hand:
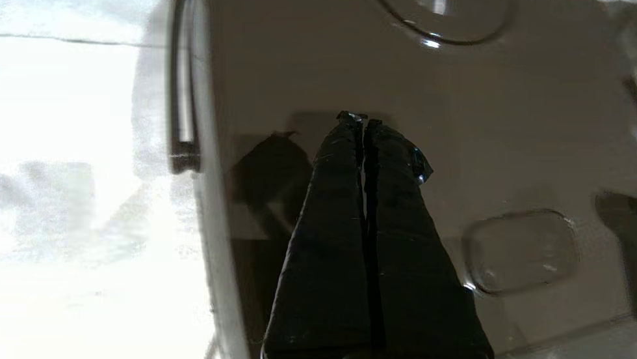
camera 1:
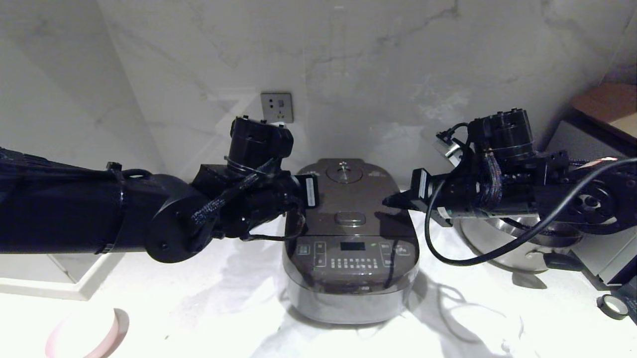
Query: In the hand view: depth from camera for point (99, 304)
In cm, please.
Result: Roughly 33.2 centimetres.
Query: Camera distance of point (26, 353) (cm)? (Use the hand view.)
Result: Roughly 31.1 centimetres.
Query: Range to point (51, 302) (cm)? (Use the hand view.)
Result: Roughly 32.5 centimetres.
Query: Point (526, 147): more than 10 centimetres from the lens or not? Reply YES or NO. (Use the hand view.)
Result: YES.
